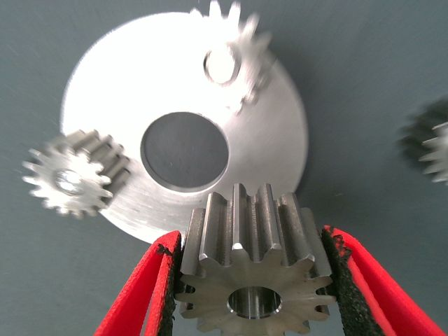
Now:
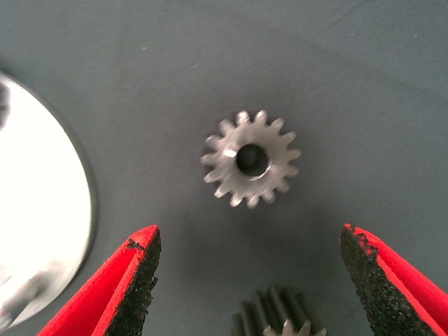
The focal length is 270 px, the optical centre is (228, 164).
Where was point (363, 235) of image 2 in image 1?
on the gripper
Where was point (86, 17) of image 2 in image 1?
out of view
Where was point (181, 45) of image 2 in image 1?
[428, 28]
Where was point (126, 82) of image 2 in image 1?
[363, 60]
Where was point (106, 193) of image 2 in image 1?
[314, 157]
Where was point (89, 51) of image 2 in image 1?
[341, 28]
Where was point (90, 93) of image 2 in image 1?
[329, 68]
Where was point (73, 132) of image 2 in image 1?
[305, 102]
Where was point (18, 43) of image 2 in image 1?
[282, 16]
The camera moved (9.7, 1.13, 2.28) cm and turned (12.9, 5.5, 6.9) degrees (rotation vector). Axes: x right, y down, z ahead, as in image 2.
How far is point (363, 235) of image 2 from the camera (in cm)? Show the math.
Same point in image 1: it moves with the camera, so can't triangulate
Depth ≈ 8.2 cm
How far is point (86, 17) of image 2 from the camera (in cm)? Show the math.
Same point in image 1: out of view, so can't triangulate
Depth ≈ 11.7 cm
